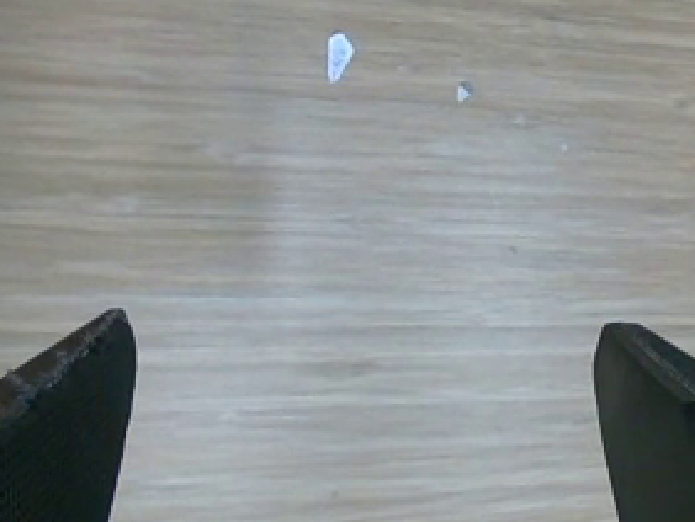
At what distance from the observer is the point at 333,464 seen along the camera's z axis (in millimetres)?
349

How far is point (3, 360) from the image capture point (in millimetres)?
315

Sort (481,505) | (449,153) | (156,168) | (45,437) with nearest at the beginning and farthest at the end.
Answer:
(45,437)
(156,168)
(449,153)
(481,505)

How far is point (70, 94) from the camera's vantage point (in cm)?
30.9

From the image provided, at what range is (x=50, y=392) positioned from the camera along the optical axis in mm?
111

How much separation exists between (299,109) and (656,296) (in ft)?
0.518

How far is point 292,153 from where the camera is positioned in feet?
1.080

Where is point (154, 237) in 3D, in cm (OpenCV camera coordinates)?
(-6.3, -0.8, 32.2)

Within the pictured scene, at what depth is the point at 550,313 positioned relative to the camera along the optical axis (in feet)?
1.188

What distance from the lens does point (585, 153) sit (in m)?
0.356

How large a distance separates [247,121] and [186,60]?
28mm

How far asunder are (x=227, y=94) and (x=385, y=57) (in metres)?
0.056

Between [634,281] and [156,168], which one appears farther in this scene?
[634,281]

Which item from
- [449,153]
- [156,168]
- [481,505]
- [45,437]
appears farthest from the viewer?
[481,505]

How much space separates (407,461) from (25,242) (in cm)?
15.4

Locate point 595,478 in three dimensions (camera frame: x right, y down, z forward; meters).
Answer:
(0.097, 0.085, 0.378)

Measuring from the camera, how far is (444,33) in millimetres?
336

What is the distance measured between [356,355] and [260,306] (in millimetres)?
39

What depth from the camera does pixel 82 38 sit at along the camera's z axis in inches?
12.09

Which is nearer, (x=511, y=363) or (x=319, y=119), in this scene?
(x=319, y=119)

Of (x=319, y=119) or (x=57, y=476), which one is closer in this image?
(x=57, y=476)

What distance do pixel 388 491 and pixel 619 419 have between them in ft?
0.760

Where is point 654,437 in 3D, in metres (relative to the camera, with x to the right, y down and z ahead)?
(0.038, 0.022, 0.119)
